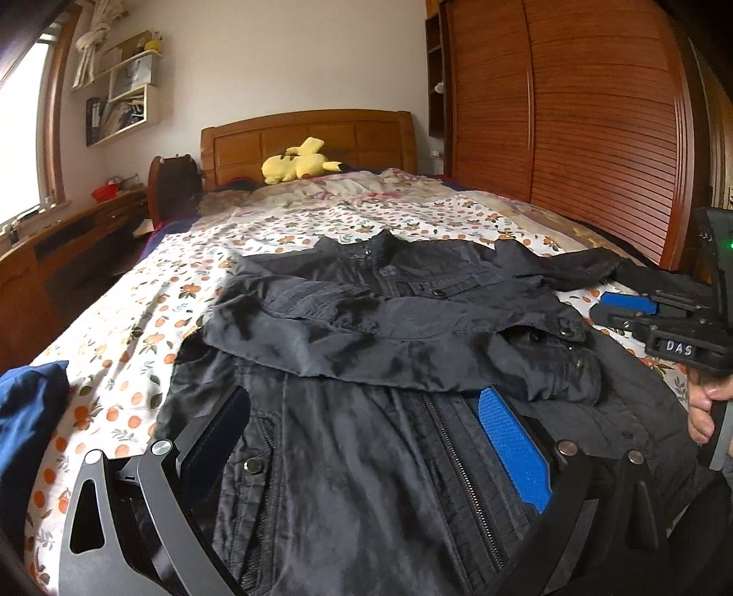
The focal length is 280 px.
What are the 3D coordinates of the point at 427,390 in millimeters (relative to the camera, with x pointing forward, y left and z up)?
(245, -55, -75)

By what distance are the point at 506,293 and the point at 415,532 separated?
362mm

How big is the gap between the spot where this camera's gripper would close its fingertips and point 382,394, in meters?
0.125

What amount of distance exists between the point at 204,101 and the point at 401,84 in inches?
56.23

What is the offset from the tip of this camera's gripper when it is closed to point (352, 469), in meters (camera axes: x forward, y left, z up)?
(0.054, 0.010, -0.084)

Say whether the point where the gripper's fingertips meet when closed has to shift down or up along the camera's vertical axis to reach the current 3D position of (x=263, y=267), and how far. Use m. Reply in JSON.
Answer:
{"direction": "up", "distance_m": 0.107}

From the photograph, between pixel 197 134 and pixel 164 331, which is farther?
pixel 197 134

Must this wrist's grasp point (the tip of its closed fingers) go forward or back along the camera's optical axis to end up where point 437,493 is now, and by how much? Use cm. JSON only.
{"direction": "forward", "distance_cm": 2.7}

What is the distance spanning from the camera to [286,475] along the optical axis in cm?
17.9

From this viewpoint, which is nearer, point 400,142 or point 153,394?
point 153,394

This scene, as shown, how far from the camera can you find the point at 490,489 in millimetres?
153

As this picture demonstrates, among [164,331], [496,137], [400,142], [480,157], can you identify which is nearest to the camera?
[164,331]

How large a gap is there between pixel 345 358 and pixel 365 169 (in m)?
1.633

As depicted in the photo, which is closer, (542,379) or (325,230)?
(542,379)

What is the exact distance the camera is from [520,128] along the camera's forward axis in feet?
3.064

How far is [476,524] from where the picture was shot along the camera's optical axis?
13.1cm

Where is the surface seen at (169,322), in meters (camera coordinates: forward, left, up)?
(0.377, 0.320, -0.023)

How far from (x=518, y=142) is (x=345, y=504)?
54.53 inches

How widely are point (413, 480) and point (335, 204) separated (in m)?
1.060

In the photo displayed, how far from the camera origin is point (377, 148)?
171.9cm

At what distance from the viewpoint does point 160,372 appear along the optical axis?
0.924 feet

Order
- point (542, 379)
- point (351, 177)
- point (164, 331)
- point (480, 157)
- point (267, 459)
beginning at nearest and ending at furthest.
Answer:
1. point (267, 459)
2. point (542, 379)
3. point (164, 331)
4. point (480, 157)
5. point (351, 177)

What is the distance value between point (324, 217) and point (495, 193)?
0.910 meters

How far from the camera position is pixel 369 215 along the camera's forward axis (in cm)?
91.8

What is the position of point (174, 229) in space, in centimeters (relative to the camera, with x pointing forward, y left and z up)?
(93.6, 79.1, 32.2)

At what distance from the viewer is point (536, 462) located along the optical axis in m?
0.062

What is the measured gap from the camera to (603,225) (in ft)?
2.233
